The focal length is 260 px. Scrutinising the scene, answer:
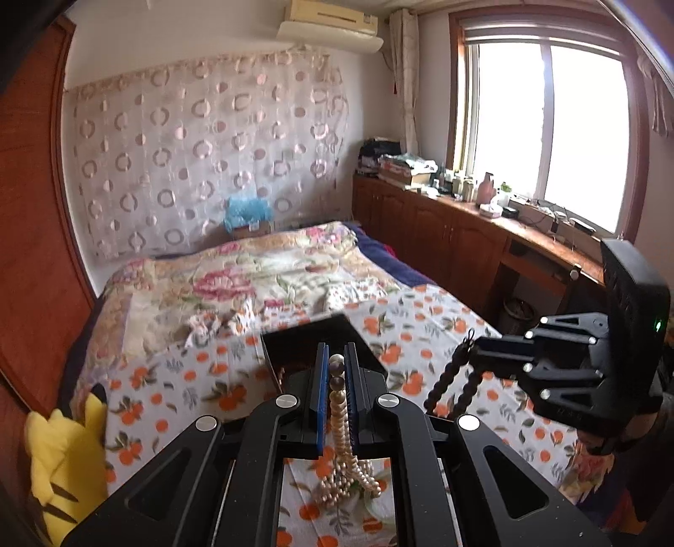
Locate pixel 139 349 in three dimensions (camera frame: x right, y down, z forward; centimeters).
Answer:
(-65.7, 21.1, 66.3)

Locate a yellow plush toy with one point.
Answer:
(68,455)

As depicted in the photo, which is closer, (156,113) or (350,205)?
(156,113)

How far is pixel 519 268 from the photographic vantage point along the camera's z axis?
3.662 feet

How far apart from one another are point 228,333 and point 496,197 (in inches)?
62.54

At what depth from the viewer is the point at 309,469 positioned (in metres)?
0.237

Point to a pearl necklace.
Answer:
[343,425]

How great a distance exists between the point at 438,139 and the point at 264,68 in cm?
148.6

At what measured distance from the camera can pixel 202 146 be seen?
1517mm

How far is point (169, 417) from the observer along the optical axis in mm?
266

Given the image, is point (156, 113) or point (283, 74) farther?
point (283, 74)

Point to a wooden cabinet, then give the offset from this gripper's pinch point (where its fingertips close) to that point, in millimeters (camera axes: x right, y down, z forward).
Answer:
(464, 240), offset (762, -309, 1272)

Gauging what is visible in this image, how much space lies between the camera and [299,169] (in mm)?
1964

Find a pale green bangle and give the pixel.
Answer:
(381,505)

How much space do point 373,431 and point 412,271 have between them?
1181 mm

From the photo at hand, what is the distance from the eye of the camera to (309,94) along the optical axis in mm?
1651

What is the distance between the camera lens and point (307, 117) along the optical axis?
5.741 feet

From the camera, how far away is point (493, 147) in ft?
4.831

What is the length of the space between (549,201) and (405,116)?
131.0 cm

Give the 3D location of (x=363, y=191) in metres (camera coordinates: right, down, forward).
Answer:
(0.235, -0.831, 2.162)

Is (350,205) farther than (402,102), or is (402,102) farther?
(350,205)
